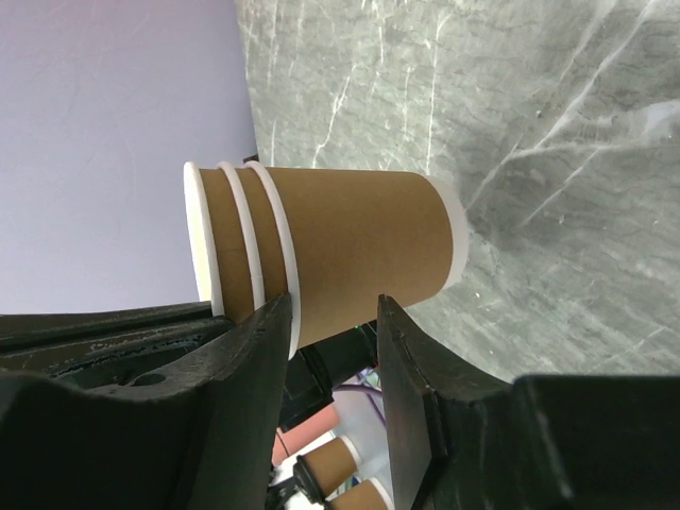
Now find how far the surface at <203, 123> is from the surface at <611, 384>. Report lengths in cm. Roughly is fine.
55
Any idea how far the surface at <12, 298> is from the surface at <353, 241>? Report lengths in cm. Roughly is fine.
54
Could you estimate how far the surface at <378, 174> is from the camera? Report lengths in cm. Roughly is fine.
19
From the camera's point of view, which is nearer: the surface at <342, 147> or the surface at <353, 241>?
surface at <353, 241>
Which is the more faraway one, the surface at <203, 123> or the surface at <588, 225>?
surface at <203, 123>
The surface at <588, 225> from the surface at <342, 147>, distance? Report lengths in cm. Roughly is fine.
21
Okay, the surface at <12, 298> versus the surface at <611, 384>: which one's closer to the camera?
surface at <611, 384>
